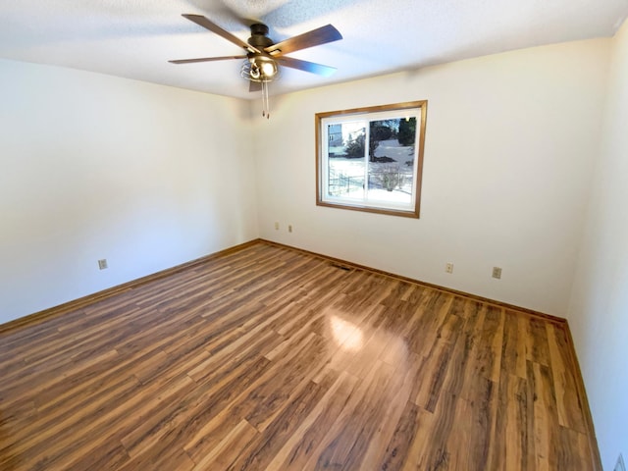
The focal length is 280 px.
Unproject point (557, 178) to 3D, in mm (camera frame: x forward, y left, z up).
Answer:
(2271, -1991, 469)

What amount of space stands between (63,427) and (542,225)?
3.67 metres

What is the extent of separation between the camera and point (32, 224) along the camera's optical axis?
256cm

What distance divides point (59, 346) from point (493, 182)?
3.98m

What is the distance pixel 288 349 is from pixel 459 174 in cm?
227

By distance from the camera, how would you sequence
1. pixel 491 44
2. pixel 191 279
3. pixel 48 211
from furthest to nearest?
pixel 191 279
pixel 48 211
pixel 491 44

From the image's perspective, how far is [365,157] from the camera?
11.3 feet

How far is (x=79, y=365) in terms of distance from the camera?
2.05 m

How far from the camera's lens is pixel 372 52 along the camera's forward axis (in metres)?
2.30

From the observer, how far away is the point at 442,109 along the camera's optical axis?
8.87ft

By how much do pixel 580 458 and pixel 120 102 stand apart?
176 inches

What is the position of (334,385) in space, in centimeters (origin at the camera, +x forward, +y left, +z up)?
(183, -13, -98)

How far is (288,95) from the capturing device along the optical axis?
12.6 feet

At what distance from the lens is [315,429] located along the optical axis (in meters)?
1.54

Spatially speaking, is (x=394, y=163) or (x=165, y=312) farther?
(x=394, y=163)

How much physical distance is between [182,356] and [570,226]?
327cm

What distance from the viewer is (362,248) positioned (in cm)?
362

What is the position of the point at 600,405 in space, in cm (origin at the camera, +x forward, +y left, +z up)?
(145, -149, -89)

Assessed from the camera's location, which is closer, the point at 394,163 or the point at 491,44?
the point at 491,44

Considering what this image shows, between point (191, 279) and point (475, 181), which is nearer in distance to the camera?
point (475, 181)

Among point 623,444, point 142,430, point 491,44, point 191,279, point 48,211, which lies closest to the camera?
point 623,444

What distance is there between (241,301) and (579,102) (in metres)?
3.34

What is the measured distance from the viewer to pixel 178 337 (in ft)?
7.71
